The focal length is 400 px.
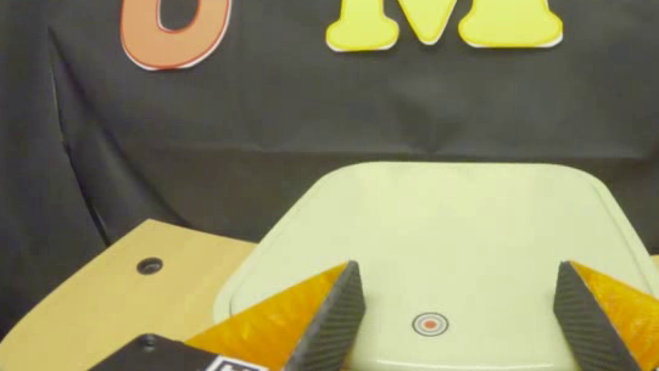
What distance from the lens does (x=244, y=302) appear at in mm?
176

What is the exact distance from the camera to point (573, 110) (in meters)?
0.442

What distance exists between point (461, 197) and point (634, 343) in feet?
0.543

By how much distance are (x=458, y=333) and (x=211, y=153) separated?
2.059 ft

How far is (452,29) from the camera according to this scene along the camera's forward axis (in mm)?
477

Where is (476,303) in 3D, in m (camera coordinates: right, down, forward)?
(0.058, 0.060, 0.152)

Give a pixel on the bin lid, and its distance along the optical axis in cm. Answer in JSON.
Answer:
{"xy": [457, 243], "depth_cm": 19.4}

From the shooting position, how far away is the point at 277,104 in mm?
616

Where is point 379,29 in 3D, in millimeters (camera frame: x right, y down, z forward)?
(63, -253, 518)

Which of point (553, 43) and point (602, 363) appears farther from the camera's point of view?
point (553, 43)

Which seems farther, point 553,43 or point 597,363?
point 553,43

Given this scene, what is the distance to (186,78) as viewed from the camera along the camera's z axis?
0.646 meters

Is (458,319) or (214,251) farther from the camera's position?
(214,251)

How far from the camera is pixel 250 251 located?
0.718 m

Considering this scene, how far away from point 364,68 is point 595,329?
52.4 centimetres

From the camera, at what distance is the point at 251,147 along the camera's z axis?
660 mm

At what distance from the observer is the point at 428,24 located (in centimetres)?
48.6

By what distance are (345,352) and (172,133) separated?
26.54 inches
